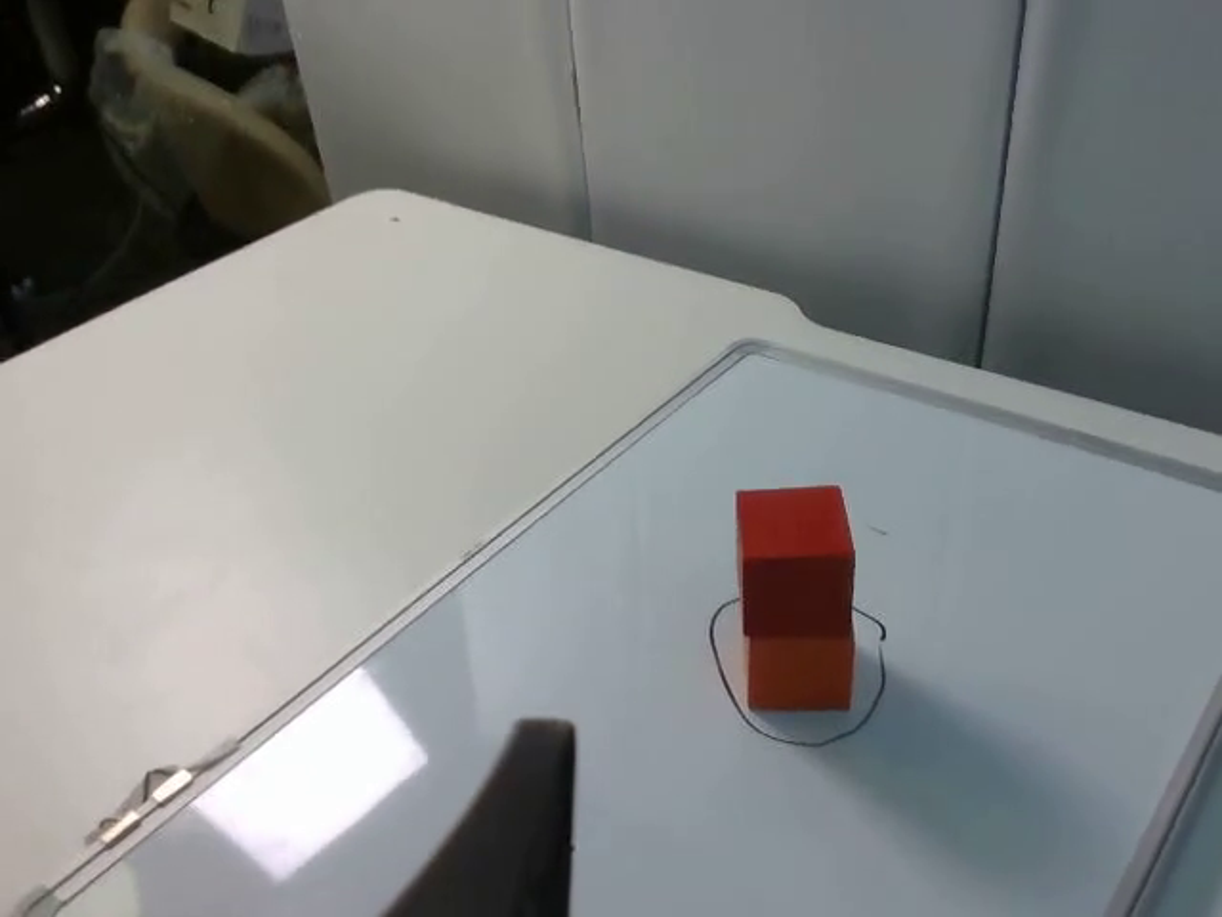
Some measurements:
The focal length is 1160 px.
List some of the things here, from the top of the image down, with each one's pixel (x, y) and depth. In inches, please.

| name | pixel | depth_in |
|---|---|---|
| beige chair | [251, 176] | 75.8 |
| red cube | [797, 554] | 20.0 |
| whiteboard | [1047, 604] | 24.1 |
| orange cube | [783, 673] | 21.6 |

